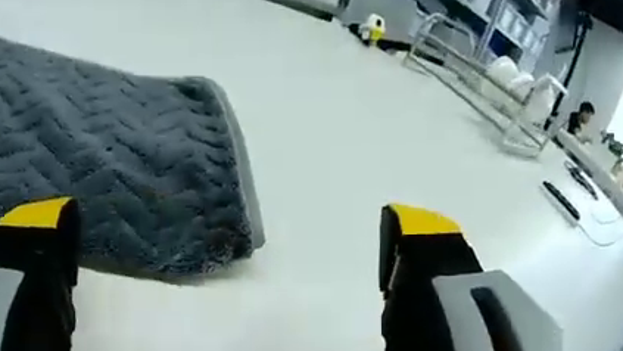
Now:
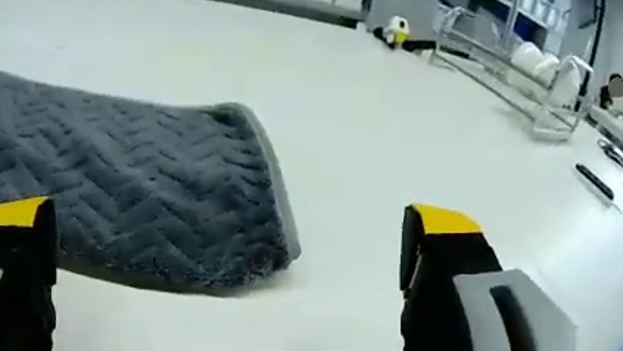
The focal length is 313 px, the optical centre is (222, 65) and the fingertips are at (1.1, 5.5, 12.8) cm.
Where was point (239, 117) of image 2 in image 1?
[206, 92]
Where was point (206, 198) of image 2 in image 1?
[165, 174]
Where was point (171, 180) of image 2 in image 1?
[129, 152]
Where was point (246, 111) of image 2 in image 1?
[214, 86]
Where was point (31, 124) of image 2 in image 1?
out of view
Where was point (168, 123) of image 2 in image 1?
[131, 91]
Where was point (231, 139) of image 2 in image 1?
[197, 114]
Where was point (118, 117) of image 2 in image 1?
[81, 81]
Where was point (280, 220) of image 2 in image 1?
[244, 204]
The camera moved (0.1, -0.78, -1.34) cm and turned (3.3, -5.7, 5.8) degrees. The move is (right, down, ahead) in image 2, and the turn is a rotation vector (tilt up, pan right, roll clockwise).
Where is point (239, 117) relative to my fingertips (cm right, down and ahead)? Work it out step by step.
Same point in image 1: (206, 92)
Lens distortion: small
Without the rotation = (206, 92) rotated by (-3.3, 5.7, -5.8) degrees = (241, 110)
Shift in y = 110 - 117 = -7 px, too small to triangulate
Depth by eye ≈ 24.8 cm
Right of the camera = (x - centre x) · depth / focal length = (239 - 222) · 24.8 / 313 = 1.3 cm
Down from the camera = (y - centre y) · depth / focal length = (117 - 65) · 24.8 / 313 = 4.1 cm
From the fingertips = (right, down, depth) - fingertips = (1.3, 4.1, 24.8) - (1.1, 5.5, 12.8) = (0.2, -1.4, 12.0) cm
Between the fingers? no
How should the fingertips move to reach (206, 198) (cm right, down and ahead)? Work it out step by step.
Same point in image 1: (165, 174)
Lens distortion: small
Without the rotation = (165, 174) rotated by (-3.3, 5.7, -5.8) degrees = (208, 197)
Shift in x = 208 - 206 = 2 px, too small to triangulate
Depth by eye ≈ 17.6 cm
Right of the camera ≈ -0.9 cm
Down from the camera ≈ 8.0 cm
From the fingertips = (right, down, depth) - fingertips = (-0.9, 8.0, 17.6) - (1.1, 5.5, 12.8) = (-2.0, 2.5, 4.8) cm
Between the fingers? no
